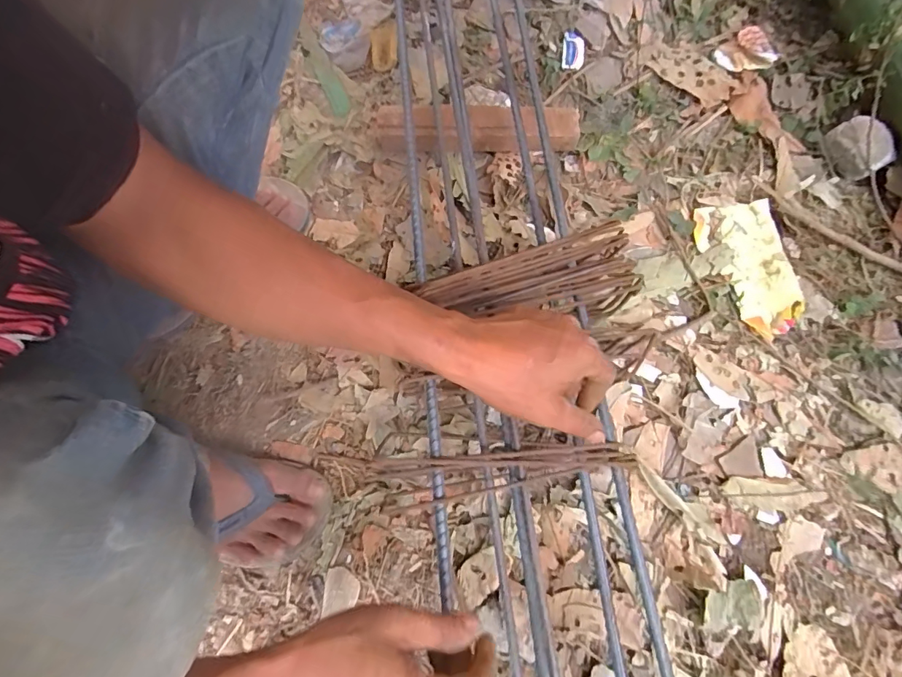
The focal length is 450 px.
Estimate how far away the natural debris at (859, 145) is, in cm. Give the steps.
Edge pixels: (831, 166), (889, 130)
Actual span ≈ 9.2 cm
Span in the image = √((889 − 831)² + (166 − 130)²) = 68 px
Depth = focal length × actual span / span in the image = 450 × 9.2 / 68 = 60.9 cm
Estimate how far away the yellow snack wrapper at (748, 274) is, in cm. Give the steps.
Edge pixels: (718, 206), (771, 340)
Actual span ≈ 19.2 cm
Span in the image = √((771 − 718)² + (340 − 206)²) = 144 px
Depth = focal length × actual span / span in the image = 450 × 19.2 / 144 = 60.0 cm
